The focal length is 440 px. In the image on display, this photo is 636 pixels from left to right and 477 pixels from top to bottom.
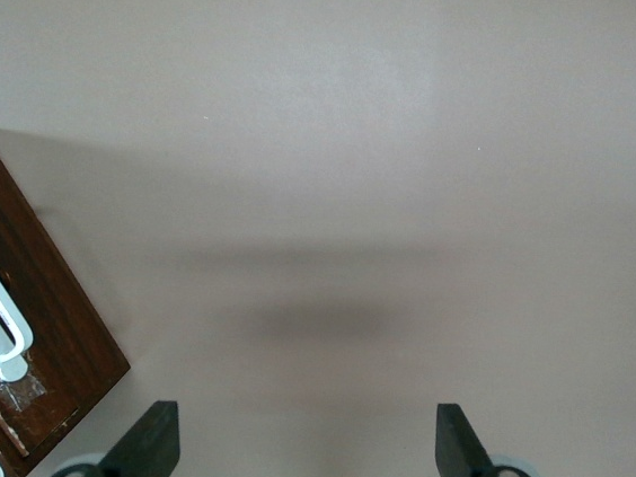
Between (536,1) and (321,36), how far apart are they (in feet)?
0.818

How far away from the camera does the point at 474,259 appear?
0.564m

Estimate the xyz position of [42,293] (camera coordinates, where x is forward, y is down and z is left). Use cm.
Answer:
(51.2, 6.4, 31.6)

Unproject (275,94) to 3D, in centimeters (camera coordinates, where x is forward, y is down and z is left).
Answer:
(52.6, -17.2, 5.0)

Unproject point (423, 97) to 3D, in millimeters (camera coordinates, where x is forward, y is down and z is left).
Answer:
(521, -169, -126)

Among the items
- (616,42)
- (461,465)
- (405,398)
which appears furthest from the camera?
(405,398)

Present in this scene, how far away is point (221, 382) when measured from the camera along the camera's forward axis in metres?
0.613

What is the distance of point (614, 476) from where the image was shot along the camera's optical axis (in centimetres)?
63.1

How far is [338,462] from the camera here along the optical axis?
638 mm

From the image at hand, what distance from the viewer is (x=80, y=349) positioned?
52.9 centimetres

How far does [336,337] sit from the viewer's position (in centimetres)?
59.3

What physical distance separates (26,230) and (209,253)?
0.696 feet

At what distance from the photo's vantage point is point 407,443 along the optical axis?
0.628 metres

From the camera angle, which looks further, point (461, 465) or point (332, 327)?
point (332, 327)

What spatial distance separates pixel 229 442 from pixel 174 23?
560mm

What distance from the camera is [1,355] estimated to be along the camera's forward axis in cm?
41.5

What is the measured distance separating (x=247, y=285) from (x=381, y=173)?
22.7 centimetres

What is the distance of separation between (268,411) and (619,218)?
54.0 centimetres

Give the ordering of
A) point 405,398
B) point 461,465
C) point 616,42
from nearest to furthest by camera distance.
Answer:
point 461,465
point 616,42
point 405,398

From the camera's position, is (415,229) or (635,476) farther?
(635,476)

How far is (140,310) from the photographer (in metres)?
0.592

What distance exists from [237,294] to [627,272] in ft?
1.709

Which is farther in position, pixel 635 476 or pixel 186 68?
pixel 635 476
